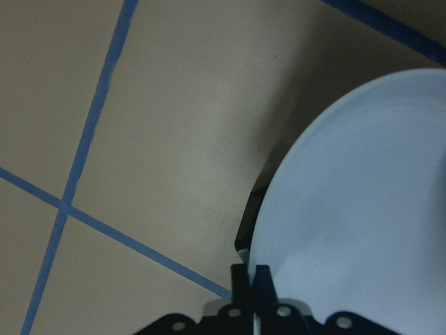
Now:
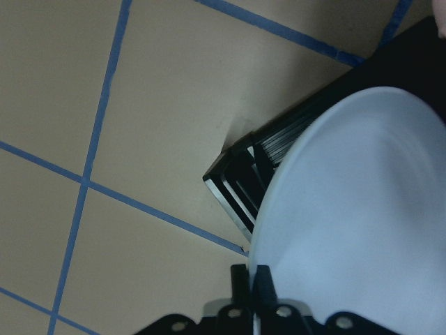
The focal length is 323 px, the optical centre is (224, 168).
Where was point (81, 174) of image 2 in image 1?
[60, 198]
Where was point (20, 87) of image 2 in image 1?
out of view
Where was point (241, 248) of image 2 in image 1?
hidden
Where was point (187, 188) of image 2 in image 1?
[203, 229]
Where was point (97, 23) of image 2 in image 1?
out of view
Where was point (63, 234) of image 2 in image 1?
[31, 269]
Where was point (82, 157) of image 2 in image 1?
[63, 175]
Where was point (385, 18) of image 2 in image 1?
out of view
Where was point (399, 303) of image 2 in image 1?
out of view
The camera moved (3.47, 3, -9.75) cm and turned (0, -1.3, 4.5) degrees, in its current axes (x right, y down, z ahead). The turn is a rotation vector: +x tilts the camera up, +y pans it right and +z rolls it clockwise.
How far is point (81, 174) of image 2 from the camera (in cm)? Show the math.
In image 1: (60, 198)
Lens distortion: small
Without the rotation = (60, 198) rotated by (0, 1.3, -4.5) degrees = (72, 210)
Shift in y = 210 - 174 = 36 px
Pixels from centre = 210 - 168 = 42 px
Depth = (focal length · move down - pixels from centre · move ahead) / shift = (323 · 3 - 42 · (-9.75)) / 36 = (969 - (-409.5)) / 36 = 1378.5 / 36 = 38.3 cm
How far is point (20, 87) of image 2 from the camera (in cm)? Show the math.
In image 1: out of view, so can't triangulate
Depth ≈ 36.5 cm
